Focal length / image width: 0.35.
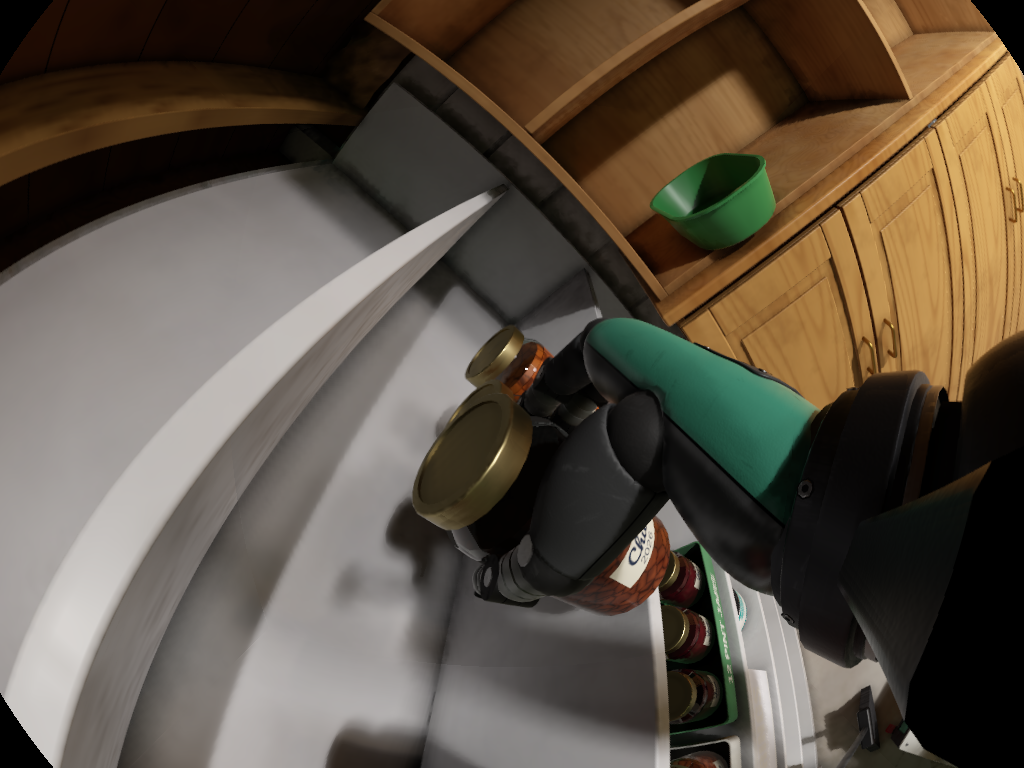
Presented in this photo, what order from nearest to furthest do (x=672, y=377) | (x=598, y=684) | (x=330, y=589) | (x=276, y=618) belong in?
(x=672, y=377) < (x=598, y=684) < (x=276, y=618) < (x=330, y=589)

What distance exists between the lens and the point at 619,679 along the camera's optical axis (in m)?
0.199

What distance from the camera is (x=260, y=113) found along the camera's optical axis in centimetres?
39.5

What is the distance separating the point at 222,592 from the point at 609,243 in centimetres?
108.3

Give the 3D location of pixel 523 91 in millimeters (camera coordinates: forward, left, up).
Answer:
(697, -29, 735)

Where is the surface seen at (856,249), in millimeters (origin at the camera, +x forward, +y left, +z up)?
(418, -642, 251)

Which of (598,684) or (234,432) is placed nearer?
(234,432)

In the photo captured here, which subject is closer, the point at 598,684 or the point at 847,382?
the point at 598,684

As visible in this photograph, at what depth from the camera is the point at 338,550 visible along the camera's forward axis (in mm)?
345

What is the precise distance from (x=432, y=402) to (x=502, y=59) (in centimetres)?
85.6

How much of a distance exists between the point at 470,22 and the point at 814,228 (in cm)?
85.3

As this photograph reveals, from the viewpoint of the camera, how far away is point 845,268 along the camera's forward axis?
443 mm

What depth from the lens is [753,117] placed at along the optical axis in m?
0.629

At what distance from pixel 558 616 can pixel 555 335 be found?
56.8cm

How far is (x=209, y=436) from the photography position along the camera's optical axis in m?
0.090

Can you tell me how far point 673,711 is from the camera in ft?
0.839

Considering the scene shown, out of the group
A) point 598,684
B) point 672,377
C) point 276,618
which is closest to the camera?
point 672,377

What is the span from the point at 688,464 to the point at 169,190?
0.972m

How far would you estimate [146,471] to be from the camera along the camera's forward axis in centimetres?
6.6

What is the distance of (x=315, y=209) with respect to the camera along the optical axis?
0.642 m

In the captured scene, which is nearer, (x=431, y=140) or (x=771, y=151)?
(x=771, y=151)

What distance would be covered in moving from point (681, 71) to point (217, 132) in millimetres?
1170

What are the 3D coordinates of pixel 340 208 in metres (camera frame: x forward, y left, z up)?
(0.717, 0.406, 0.415)
